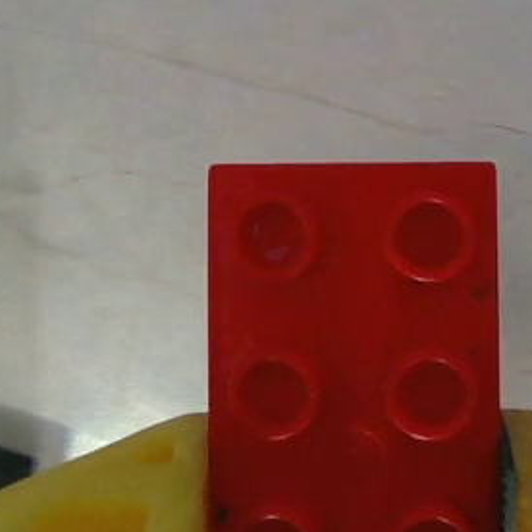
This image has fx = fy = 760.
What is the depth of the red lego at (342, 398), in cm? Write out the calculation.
Actual size ≈ 3.1 cm
Edges: (211, 398), (498, 398)
Size in the image = 498 − 211 = 287 px
Depth = focal length × actual size / size in the image = 760 × 3.1 / 287 = 8.2 cm
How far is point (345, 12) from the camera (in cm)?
17.1
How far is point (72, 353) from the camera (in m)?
0.181
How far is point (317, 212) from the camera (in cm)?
8.3
